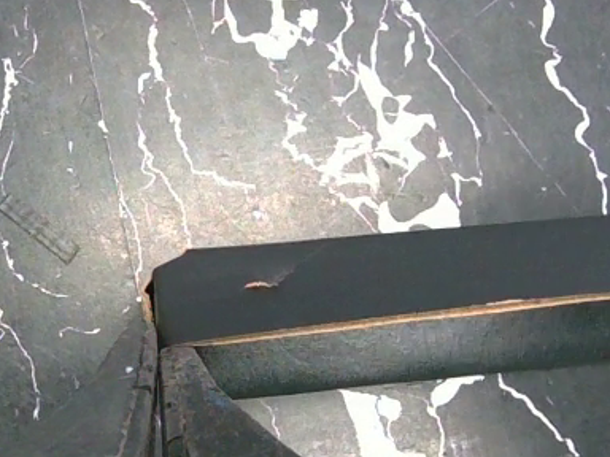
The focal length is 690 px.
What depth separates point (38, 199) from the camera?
0.215 metres

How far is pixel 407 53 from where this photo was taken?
0.814 ft

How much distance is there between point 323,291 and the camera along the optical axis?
0.447 feet

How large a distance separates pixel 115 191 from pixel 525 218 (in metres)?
0.138

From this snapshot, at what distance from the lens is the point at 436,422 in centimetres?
23.4

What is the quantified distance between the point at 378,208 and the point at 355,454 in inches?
3.20

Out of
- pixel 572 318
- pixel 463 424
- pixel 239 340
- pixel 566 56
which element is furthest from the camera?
pixel 566 56

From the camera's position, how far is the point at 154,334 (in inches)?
5.28

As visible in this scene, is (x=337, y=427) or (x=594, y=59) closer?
(x=337, y=427)

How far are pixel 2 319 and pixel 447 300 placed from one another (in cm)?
14.3

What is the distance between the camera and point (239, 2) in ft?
0.780

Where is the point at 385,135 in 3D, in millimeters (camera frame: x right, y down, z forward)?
(26, -31, 243)

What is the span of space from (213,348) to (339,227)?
10.1 centimetres

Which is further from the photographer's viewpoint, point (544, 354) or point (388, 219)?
point (388, 219)

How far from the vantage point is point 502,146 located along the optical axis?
25.1 cm

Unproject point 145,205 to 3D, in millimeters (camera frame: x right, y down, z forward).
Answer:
(-53, -8, 222)

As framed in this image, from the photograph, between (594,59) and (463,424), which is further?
(594,59)

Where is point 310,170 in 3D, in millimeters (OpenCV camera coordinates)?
(1, -19, 236)

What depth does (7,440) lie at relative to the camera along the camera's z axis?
0.203 m

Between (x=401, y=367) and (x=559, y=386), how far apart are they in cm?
11.2

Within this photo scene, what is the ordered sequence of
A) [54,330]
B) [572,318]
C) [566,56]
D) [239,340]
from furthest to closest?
1. [566,56]
2. [54,330]
3. [572,318]
4. [239,340]

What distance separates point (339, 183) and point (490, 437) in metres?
0.097

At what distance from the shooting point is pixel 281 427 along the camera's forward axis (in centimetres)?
22.3
